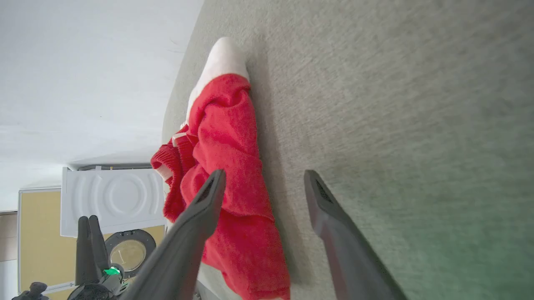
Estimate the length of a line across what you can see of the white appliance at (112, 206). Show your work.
Real size ~ 43.9 cm
Edges: (112, 170), (113, 232)
Size in pixels = sqrt((113 - 112)**2 + (232 - 170)**2) = 62 px
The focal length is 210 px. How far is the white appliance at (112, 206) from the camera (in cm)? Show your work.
Depth = focal length * real size / size in pixels = 210 * 43.9 / 62 = 148.7 cm
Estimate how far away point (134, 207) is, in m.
1.488
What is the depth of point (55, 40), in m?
0.476
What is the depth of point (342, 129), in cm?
9.7
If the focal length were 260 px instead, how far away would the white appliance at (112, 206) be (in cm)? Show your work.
Depth = focal length * real size / size in pixels = 260 * 43.9 / 62 = 184.1 cm
